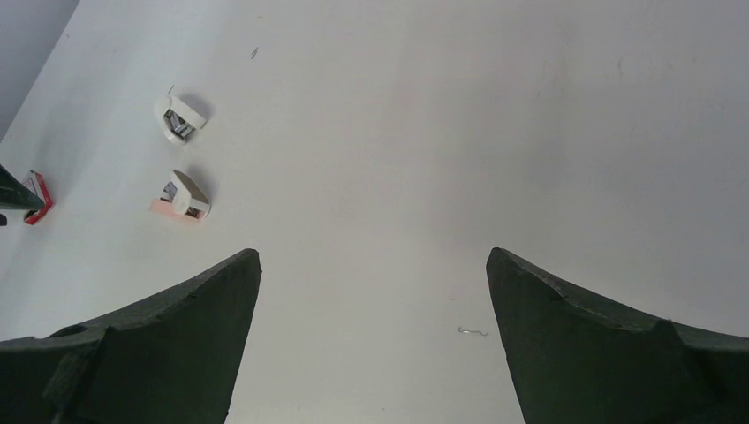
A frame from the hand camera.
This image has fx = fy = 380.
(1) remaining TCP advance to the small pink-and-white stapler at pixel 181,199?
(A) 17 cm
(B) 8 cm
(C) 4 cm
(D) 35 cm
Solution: (A) 17 cm
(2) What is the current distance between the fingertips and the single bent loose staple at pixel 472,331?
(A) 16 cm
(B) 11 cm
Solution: (A) 16 cm
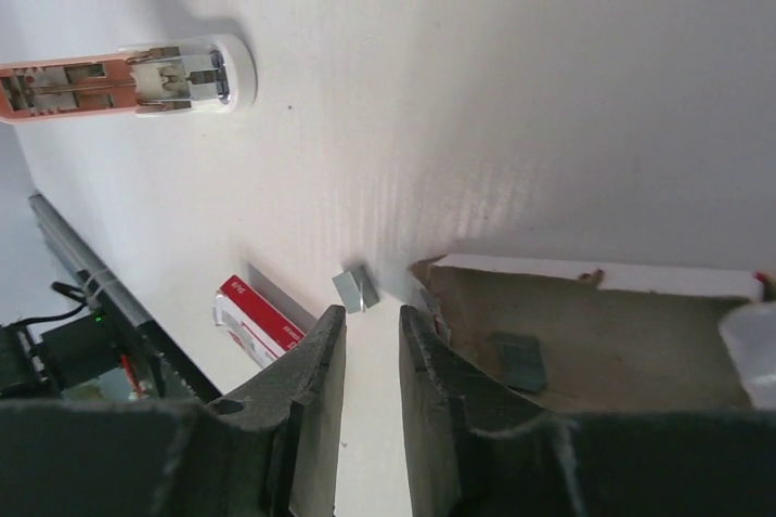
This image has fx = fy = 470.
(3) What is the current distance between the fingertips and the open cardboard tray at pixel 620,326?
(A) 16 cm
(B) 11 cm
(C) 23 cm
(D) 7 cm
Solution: (D) 7 cm
